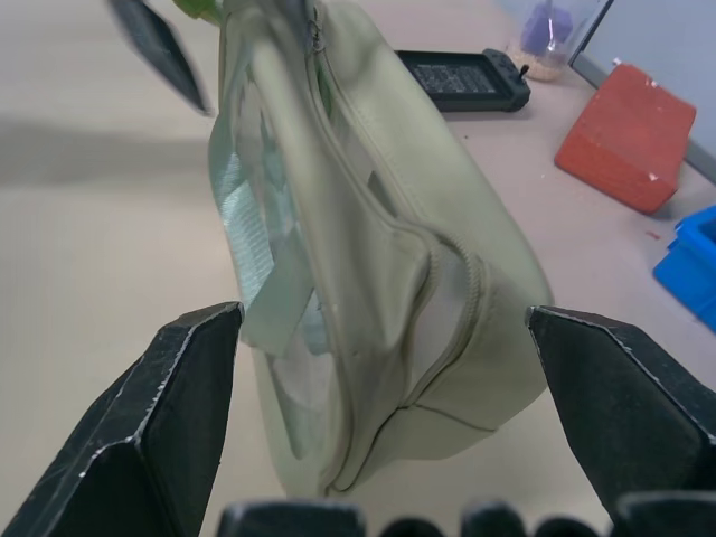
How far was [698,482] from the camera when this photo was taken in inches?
2.36

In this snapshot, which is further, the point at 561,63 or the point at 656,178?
the point at 561,63

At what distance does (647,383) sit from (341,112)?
6.51 inches

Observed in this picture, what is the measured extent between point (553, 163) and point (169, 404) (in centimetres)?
50.2

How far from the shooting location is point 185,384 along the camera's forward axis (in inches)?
2.64

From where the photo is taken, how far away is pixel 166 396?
0.06 meters

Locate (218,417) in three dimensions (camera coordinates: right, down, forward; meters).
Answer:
(-0.025, 0.028, 0.081)

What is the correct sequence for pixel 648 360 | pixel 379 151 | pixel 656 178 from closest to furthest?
pixel 648 360, pixel 379 151, pixel 656 178

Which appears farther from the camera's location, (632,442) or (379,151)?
(379,151)

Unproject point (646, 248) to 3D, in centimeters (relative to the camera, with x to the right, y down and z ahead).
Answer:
(28.2, -1.9, 42.0)

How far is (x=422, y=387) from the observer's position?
0.13m

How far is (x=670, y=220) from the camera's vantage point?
0.46m

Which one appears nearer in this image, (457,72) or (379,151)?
(379,151)

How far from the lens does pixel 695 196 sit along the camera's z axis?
1.624 feet

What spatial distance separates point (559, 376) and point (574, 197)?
41.3cm

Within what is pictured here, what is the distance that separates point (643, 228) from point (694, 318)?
10.6 centimetres

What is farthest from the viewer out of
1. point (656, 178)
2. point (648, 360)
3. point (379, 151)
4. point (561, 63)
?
point (561, 63)

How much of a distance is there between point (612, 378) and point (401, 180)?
116 mm

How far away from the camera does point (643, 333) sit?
7.4 centimetres

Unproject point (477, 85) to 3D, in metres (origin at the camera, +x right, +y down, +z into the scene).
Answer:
(0.147, -0.216, 0.518)

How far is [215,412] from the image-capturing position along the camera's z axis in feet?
0.26

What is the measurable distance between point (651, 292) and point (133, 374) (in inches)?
17.06

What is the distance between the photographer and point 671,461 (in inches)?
2.41
